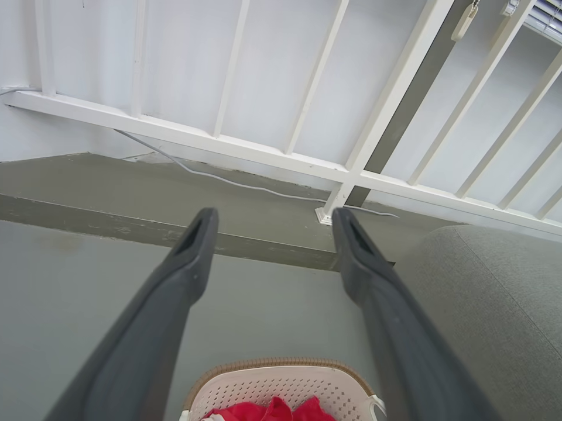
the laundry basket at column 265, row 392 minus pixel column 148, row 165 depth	-36.0 centimetres
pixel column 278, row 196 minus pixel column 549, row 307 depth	49.5 centimetres
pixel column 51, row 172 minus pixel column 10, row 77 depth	11.9 centimetres
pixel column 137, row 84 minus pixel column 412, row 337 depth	53.4 centimetres
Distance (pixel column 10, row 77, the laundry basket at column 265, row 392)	80.0 centimetres
